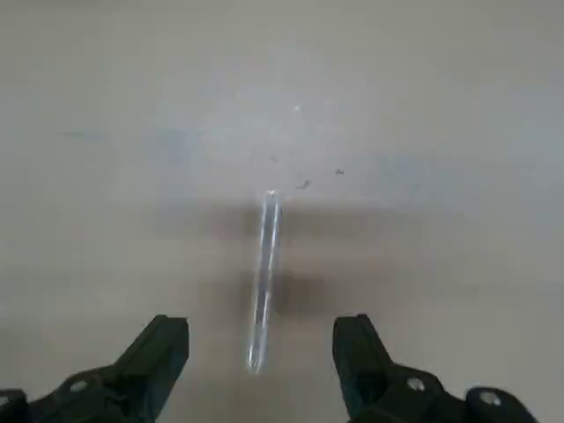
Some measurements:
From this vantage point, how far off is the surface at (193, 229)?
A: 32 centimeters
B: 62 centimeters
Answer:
A
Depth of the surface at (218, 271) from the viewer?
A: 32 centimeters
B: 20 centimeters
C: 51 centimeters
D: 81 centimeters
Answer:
A
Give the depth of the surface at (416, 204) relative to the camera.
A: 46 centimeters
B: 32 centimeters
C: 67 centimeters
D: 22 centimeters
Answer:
B
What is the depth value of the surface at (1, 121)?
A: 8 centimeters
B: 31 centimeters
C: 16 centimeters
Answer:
B
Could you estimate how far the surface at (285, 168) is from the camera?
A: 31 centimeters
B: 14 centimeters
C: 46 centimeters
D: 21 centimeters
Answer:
A
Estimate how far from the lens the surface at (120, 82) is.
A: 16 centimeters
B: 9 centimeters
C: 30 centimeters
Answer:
C
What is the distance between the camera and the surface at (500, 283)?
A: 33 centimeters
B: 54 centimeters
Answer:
A
